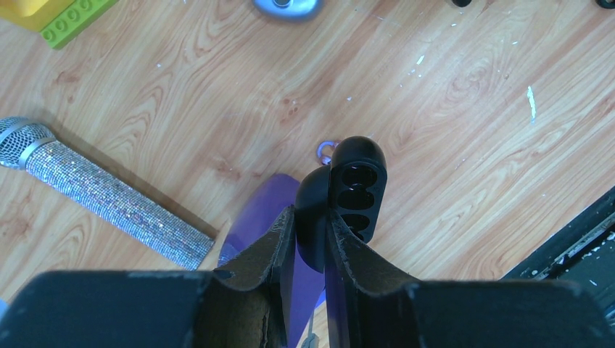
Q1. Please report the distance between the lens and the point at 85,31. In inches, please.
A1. The estimated depth of the point at 85,31 from the camera is 11.6 inches.

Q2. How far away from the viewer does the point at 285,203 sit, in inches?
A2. The scene depth at the point at 285,203 is 10.4 inches.

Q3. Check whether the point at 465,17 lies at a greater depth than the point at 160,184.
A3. No

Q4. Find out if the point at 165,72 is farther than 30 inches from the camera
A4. No

